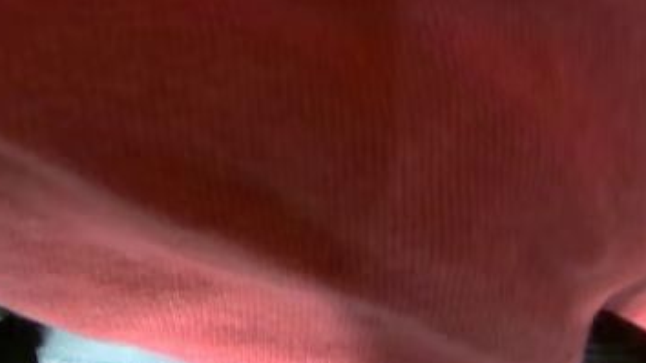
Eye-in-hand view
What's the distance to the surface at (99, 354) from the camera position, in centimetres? 9.9 cm
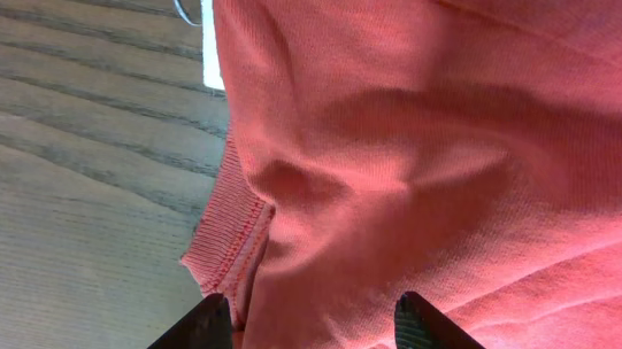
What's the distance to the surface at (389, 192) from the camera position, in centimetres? 11.1 cm
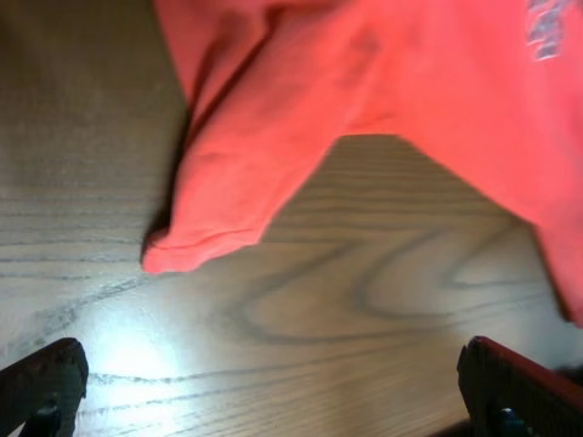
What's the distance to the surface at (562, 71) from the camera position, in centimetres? 35.0 cm
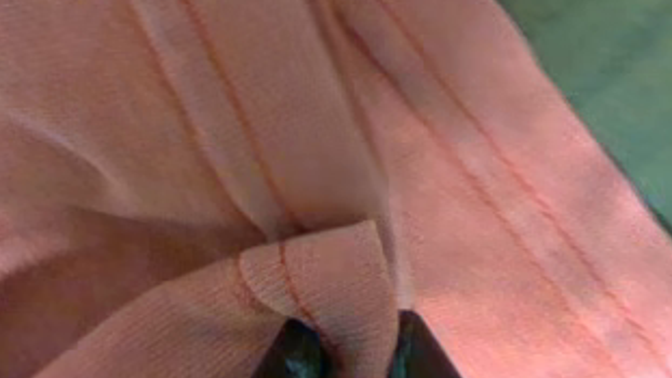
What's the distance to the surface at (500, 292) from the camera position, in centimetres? 11.0 cm
